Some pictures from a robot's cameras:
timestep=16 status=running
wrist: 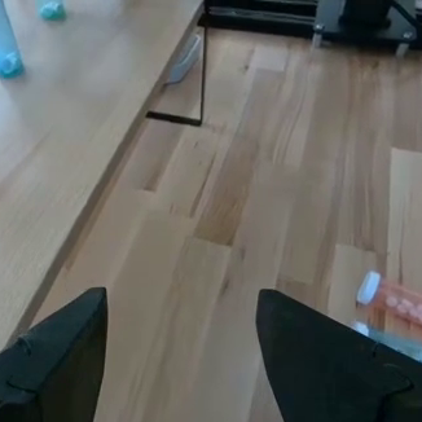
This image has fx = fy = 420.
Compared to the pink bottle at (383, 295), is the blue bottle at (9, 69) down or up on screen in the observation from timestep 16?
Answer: up
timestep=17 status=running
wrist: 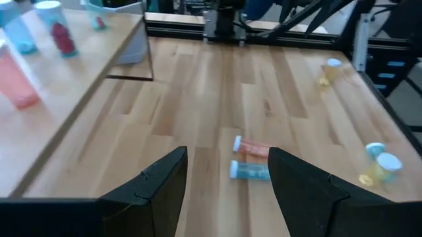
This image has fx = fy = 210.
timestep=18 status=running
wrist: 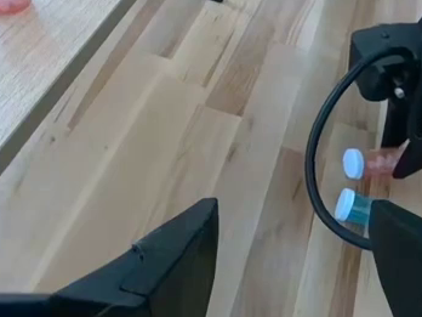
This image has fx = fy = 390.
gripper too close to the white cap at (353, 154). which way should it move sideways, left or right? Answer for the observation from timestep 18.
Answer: left
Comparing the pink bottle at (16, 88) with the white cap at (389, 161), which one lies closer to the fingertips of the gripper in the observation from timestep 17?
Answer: pink bottle
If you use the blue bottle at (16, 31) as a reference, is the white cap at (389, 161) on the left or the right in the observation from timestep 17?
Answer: right
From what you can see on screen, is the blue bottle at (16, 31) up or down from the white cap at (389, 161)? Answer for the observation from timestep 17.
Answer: up
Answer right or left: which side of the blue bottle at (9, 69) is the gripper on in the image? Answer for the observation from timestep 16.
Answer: right
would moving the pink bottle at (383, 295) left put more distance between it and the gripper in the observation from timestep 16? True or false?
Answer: False
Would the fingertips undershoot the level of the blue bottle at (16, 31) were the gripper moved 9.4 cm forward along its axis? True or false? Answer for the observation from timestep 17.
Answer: True
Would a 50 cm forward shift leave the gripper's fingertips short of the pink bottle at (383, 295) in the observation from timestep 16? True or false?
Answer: False
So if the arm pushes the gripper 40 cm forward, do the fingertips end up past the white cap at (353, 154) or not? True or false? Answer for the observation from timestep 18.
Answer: True
